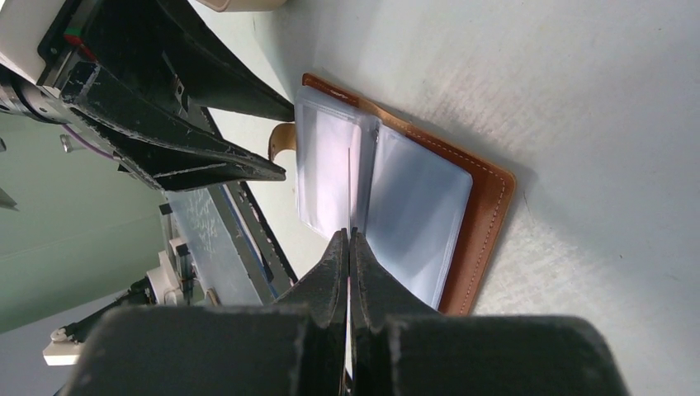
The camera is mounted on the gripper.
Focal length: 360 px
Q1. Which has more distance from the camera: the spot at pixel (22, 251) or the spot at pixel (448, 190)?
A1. spot at pixel (22, 251)

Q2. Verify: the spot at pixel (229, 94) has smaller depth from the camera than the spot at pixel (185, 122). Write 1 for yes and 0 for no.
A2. 0

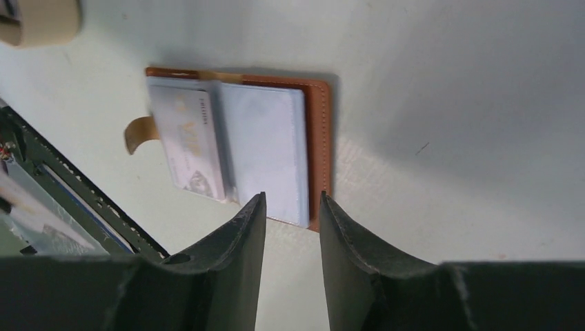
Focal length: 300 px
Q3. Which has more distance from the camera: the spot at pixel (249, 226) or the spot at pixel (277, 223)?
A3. spot at pixel (277, 223)

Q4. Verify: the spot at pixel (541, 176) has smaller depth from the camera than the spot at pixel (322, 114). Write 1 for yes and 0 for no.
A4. 1

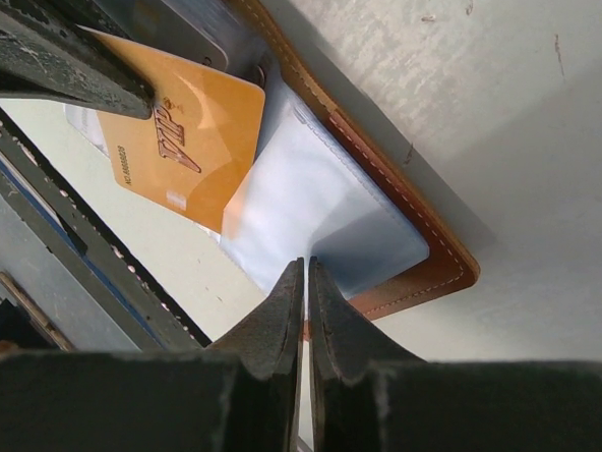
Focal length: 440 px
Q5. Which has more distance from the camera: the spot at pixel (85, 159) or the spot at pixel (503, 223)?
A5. spot at pixel (85, 159)

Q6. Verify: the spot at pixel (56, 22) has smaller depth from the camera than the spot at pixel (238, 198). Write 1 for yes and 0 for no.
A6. 1

